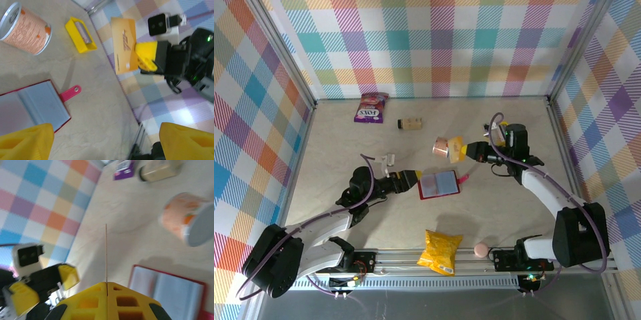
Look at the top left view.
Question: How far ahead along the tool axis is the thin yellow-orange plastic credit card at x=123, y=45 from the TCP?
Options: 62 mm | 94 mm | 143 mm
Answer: 143 mm

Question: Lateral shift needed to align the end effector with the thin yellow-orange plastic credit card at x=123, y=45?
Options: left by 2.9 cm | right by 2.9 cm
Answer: right by 2.9 cm

